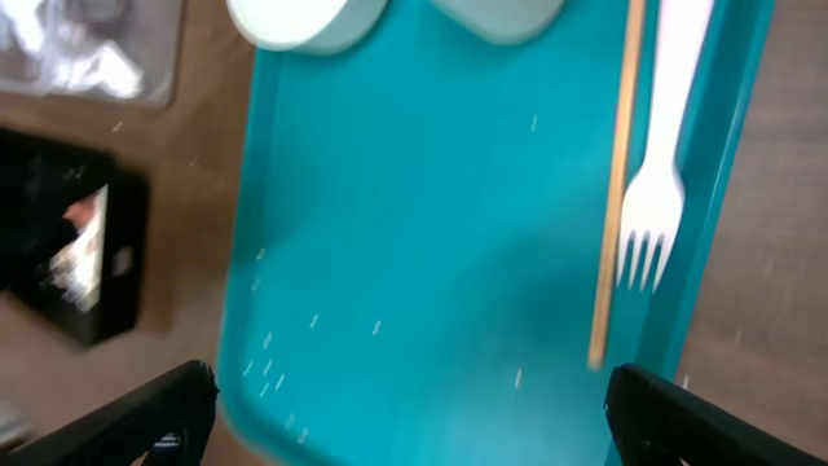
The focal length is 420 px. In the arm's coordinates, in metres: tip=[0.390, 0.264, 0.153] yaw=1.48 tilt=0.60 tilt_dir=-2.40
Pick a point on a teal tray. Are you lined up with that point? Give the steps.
Teal tray: pixel (430, 148)
Where the gripper would land if lowered straight down: (536, 286)
Offset right in the picture ≈ -0.067 m
Offset up in the picture ≈ 0.080 m
Picture right, in the arm's axes = (cos(yaw), sin(yaw)) = (cos(1.48), sin(1.48)) = (0.091, 0.996)
Picture up, in the arm's axes = (-sin(yaw), cos(yaw)) = (-0.996, 0.091)
Move = offset right * picture right + offset up * picture up = -0.067 * (0.091, 0.996) + 0.080 * (-0.996, 0.091) = (-0.086, -0.059) m
New position = tip + move = (0.390, 0.264) + (-0.086, -0.059) = (0.304, 0.205) m
Length of the move = sqrt((-0.086)^2 + (-0.059)^2) = 0.104 m
Lined up (within 0.02 m)? 0.104 >= 0.02, so no
